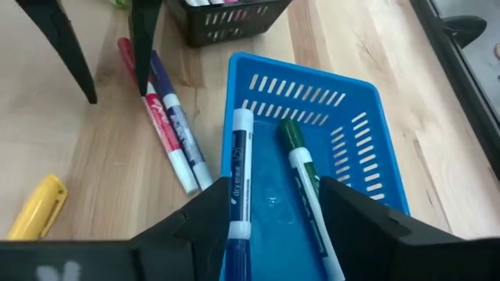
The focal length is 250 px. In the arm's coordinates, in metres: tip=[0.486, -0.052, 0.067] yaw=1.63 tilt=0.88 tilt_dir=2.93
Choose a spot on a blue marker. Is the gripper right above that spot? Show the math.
Blue marker: pixel (238, 268)
Where the gripper would land: (241, 211)
Gap right in the picture: about -0.001 m
Gap up in the picture: about -0.032 m
Picture right, in the arm's axes = (cos(yaw), sin(yaw)) = (cos(1.63), sin(1.63)) = (-0.059, 0.998)
Picture up, in the arm's axes = (-sin(yaw), cos(yaw)) = (-0.998, -0.059)
Move = gap right * picture right + gap up * picture up = -0.001 * (-0.059, 0.998) + (-0.032) * (-0.998, -0.059) = (0.032, 0.001) m
New position = tip + move = (0.486, -0.052) + (0.032, 0.001) = (0.518, -0.051) m
Length of the move = sqrt(0.032^2 + 0.001^2) = 0.032 m
Lined up (within 0.02 m)? 0.032 >= 0.02, so no
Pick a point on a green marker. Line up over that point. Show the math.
Green marker: pixel (306, 176)
Where the gripper would land: (241, 211)
Gap right in the picture: about 0.049 m
Gap up in the picture: about 0.030 m
Picture right, in the arm's axes = (cos(yaw), sin(yaw)) = (cos(1.63), sin(1.63)) = (-0.059, 0.998)
Picture up, in the arm's axes = (-sin(yaw), cos(yaw)) = (-0.998, -0.059)
Move = gap right * picture right + gap up * picture up = 0.049 * (-0.059, 0.998) + 0.030 * (-0.998, -0.059) = (-0.033, 0.047) m
New position = tip + move = (0.486, -0.052) + (-0.033, 0.047) = (0.453, -0.005) m
Length of the move = sqrt((-0.033)^2 + 0.047^2) = 0.057 m
Lined up before moving (within 0.02 m)? 0.057 >= 0.02, so no
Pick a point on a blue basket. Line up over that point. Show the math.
Blue basket: pixel (285, 90)
Where the gripper would land: (241, 211)
Gap right in the picture: about 0.026 m
Gap up in the picture: about 0.087 m
Picture right, in the arm's axes = (cos(yaw), sin(yaw)) = (cos(1.63), sin(1.63)) = (-0.059, 0.998)
Picture up, in the arm's axes = (-sin(yaw), cos(yaw)) = (-0.998, -0.059)
Move = gap right * picture right + gap up * picture up = 0.026 * (-0.059, 0.998) + 0.087 * (-0.998, -0.059) = (-0.088, 0.021) m
New position = tip + move = (0.486, -0.052) + (-0.088, 0.021) = (0.398, -0.031) m
Length of the move = sqrt((-0.088)^2 + 0.021^2) = 0.090 m
Lined up before moving (within 0.02 m)? 0.090 >= 0.02, so no
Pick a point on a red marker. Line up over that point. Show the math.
Red marker: pixel (166, 132)
Where the gripper would land: (241, 211)
Gap right in the picture: about -0.053 m
Gap up in the picture: about 0.055 m
Picture right, in the arm's axes = (cos(yaw), sin(yaw)) = (cos(1.63), sin(1.63)) = (-0.059, 0.998)
Picture up, in the arm's axes = (-sin(yaw), cos(yaw)) = (-0.998, -0.059)
Move = gap right * picture right + gap up * picture up = -0.053 * (-0.059, 0.998) + 0.055 * (-0.998, -0.059) = (-0.052, -0.056) m
New position = tip + move = (0.486, -0.052) + (-0.052, -0.056) = (0.434, -0.108) m
Length of the move = sqrt((-0.052)^2 + (-0.056)^2) = 0.076 m
Lined up before moving (within 0.02 m)? 0.076 >= 0.02, so no
